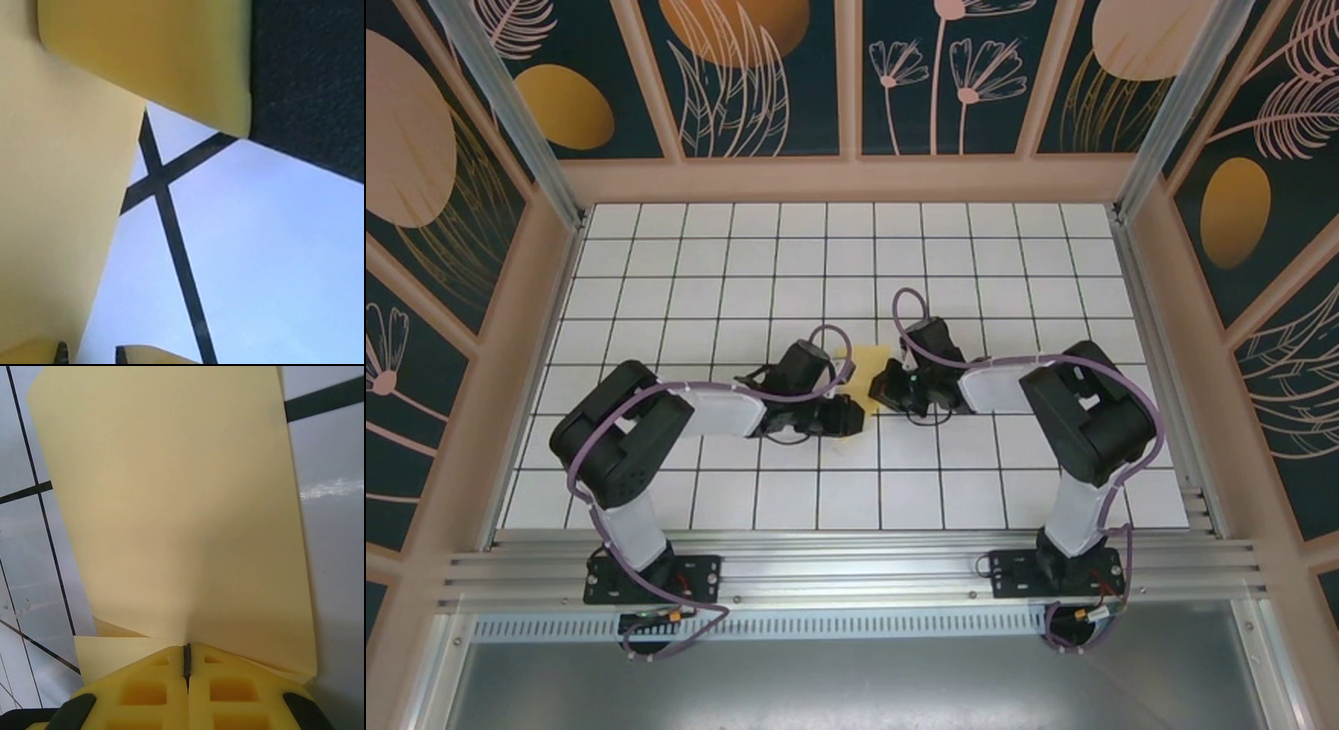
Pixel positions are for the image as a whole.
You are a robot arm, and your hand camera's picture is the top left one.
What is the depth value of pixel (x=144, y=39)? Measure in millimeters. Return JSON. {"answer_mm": 70}
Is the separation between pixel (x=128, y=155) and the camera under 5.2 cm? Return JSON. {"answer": false}
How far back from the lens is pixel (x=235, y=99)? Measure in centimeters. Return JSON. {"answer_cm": 6.4}
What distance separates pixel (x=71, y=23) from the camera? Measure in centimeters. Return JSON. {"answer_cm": 8.0}
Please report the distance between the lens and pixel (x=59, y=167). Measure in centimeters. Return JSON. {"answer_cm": 9.3}
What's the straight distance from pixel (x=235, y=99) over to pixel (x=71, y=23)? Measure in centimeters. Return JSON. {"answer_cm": 3.0}
